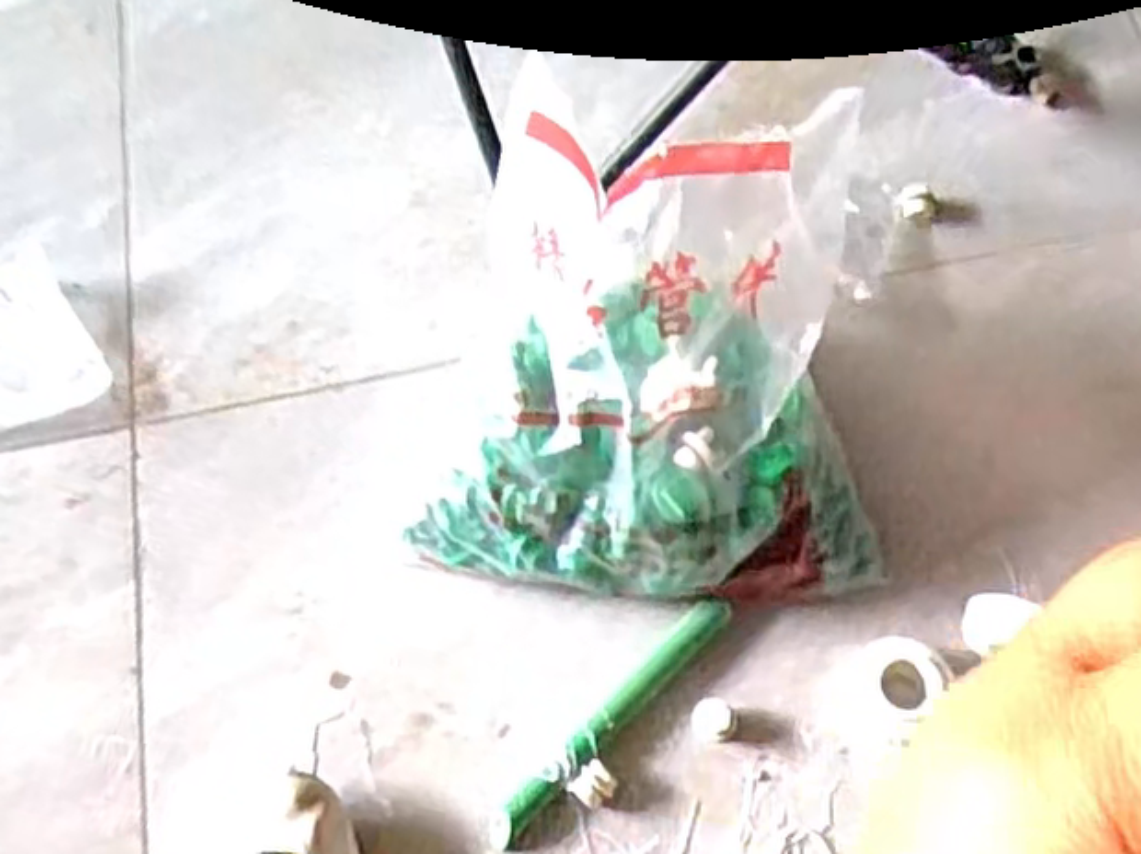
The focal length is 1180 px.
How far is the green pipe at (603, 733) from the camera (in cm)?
70.1
